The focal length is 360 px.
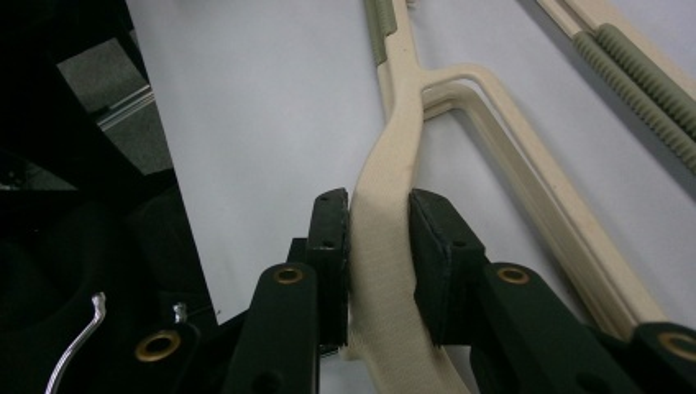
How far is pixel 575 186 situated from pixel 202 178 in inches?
5.90

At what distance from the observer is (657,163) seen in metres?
0.12

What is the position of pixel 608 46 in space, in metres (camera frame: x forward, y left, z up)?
(0.135, -0.100, 0.057)

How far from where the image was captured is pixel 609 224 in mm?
114

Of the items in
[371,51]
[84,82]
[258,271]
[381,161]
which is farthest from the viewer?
[84,82]

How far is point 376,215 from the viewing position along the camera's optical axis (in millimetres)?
95

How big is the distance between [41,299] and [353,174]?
18.3 centimetres

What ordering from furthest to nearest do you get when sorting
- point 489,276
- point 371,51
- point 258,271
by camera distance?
point 371,51, point 258,271, point 489,276

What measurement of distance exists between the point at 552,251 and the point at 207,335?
105 millimetres

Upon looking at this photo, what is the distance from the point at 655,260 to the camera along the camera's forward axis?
107 millimetres

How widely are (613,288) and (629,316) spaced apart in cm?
1.6

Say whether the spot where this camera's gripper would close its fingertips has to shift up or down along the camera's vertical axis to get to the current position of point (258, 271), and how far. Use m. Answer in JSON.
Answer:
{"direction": "down", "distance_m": 0.022}

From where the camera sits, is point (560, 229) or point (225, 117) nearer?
point (560, 229)

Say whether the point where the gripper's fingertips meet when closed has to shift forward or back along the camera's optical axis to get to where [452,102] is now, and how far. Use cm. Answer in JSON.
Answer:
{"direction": "forward", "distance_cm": 3.1}

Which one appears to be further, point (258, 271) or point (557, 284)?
point (258, 271)

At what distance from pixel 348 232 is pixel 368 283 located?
1.4cm

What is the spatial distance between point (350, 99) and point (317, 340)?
124mm

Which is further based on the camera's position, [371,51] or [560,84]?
[371,51]

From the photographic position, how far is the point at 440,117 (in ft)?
0.48

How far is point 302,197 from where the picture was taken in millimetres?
145

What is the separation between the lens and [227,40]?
20.0 centimetres

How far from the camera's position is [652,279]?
0.345ft

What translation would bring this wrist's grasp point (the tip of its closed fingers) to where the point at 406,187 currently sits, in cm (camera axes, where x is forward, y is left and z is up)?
(-1.4, -0.7, 0.9)

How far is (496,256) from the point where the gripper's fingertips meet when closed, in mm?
43

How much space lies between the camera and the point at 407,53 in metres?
0.14

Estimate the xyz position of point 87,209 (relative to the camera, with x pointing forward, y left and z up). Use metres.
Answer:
(0.237, 0.173, -0.009)

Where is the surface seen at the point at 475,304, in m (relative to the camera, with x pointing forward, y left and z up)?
(0.073, -0.026, -0.022)
